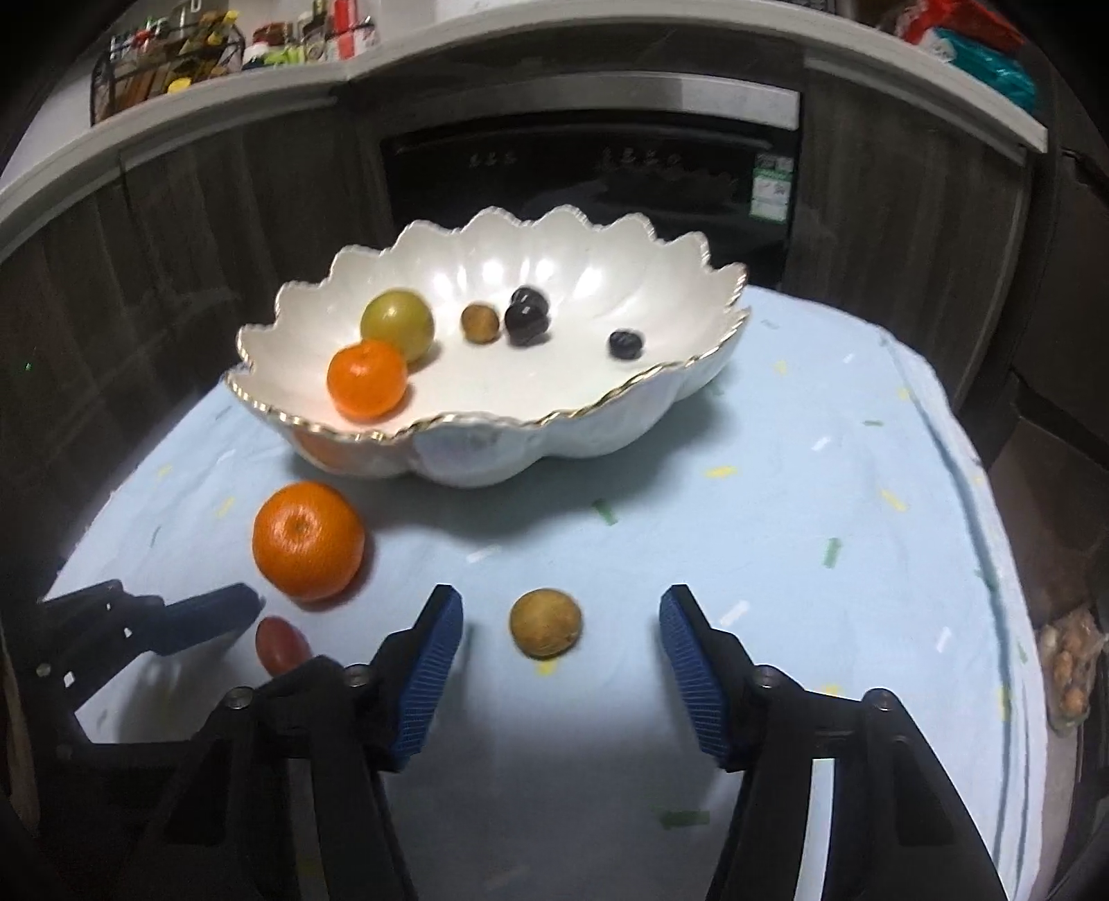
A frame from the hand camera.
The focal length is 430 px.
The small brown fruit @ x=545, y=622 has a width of 23 mm.
